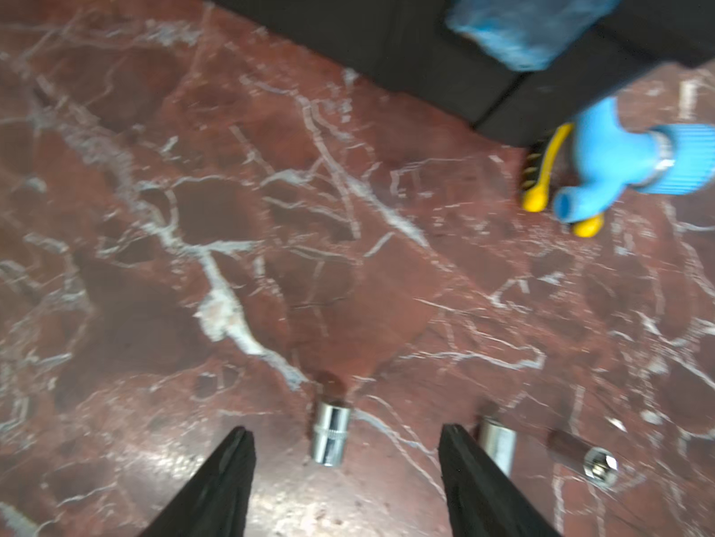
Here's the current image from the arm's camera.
Question: In the actual world, the desktop located at <151, 233> is how far from the loose socket located at <331, 436>? (in mm) Roughly is fine.
Answer: 135 millimetres.

Question: What's the as-the-crow-flies distance from the spot at <317, 45> to the spot at <273, 354>? (in mm) Roughly is fine.
Answer: 168 millimetres.

Question: Would you say the spot at <582, 352> or the desktop located at <151, 233> is farther from the camera?
Answer: The spot at <582, 352>.

Question: Tell me the distance from the camera to the loose socket located at <331, 436>. (in mm) Roughly is fine.
Answer: 150 millimetres.

Question: Which lies at a shorter distance from the camera: the spot at <489, 301> or the spot at <460, 43>?
Answer: The spot at <460, 43>.

Question: Has the spot at <217, 19> got more than 90 millimetres of space between it and the camera?
Answer: Yes.

